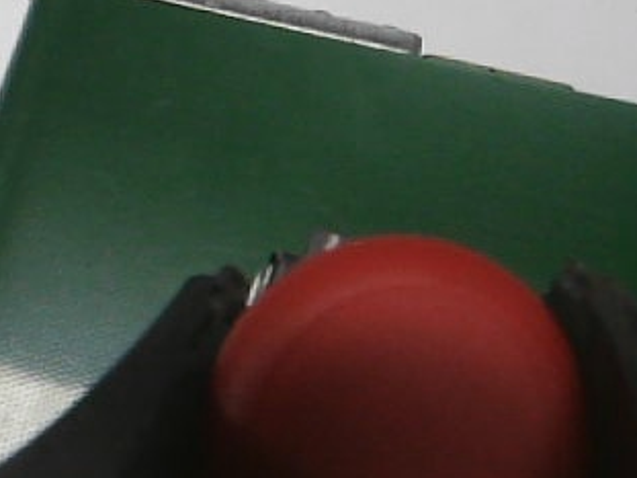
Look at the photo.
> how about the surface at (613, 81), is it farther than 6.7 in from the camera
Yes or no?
Yes
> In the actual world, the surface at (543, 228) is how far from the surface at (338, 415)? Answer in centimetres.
10.3
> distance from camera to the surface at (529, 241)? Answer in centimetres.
19.2
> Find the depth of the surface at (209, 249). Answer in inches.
7.4
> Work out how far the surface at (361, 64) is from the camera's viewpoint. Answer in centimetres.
19.7
